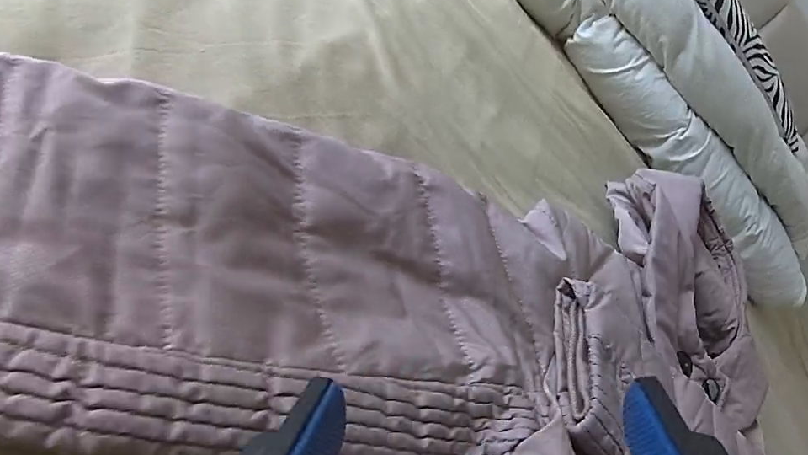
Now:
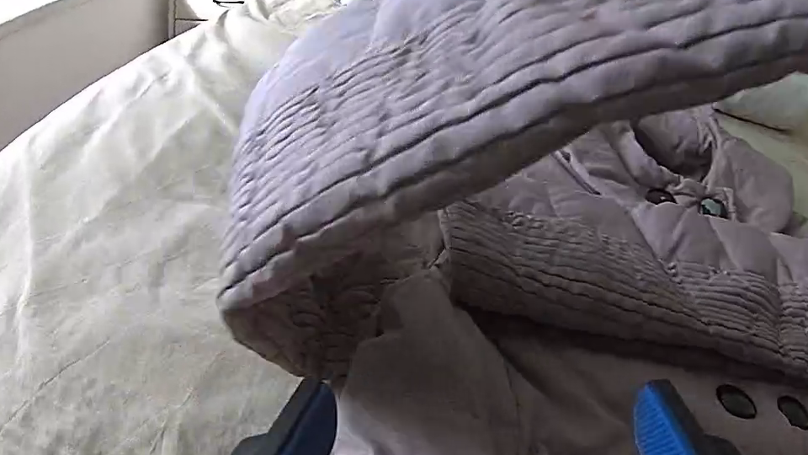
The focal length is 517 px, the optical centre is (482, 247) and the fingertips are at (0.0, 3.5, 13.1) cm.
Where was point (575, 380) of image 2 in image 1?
out of view
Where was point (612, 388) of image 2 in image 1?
out of view
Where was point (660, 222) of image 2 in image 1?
[692, 399]
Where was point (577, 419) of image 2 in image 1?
out of view
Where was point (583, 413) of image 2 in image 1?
out of view
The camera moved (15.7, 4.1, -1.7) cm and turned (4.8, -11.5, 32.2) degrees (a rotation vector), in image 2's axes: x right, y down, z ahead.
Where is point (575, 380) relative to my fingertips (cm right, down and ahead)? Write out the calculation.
In image 1: out of view, so can't triangulate
Depth: about 23.5 cm
Right of the camera: about 4.4 cm
Down from the camera: about 6.3 cm
From the fingertips = (right, down, depth) - fingertips = (4.4, 6.3, 23.5) - (0.0, 3.5, 13.1) = (4.4, 2.8, 10.4) cm
Would closing now pinch that exact spot? no
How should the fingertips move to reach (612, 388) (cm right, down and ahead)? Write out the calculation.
In image 1: out of view, so can't triangulate
Depth: about 23.6 cm
Right of the camera: about 6.2 cm
Down from the camera: about 6.7 cm
From the fingertips = (right, down, depth) - fingertips = (6.2, 6.7, 23.6) - (0.0, 3.5, 13.1) = (6.2, 3.2, 10.5) cm
Would closing now pinch that exact spot? no
